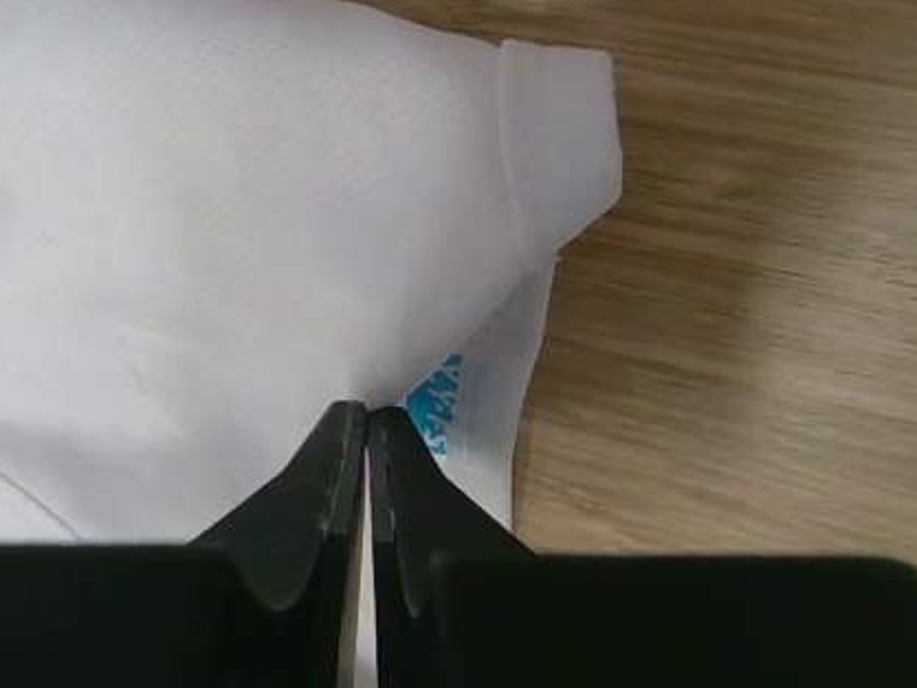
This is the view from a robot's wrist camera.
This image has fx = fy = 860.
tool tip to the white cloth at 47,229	7 centimeters.
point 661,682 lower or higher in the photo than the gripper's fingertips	Lower.
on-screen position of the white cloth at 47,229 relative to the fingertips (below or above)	Above.
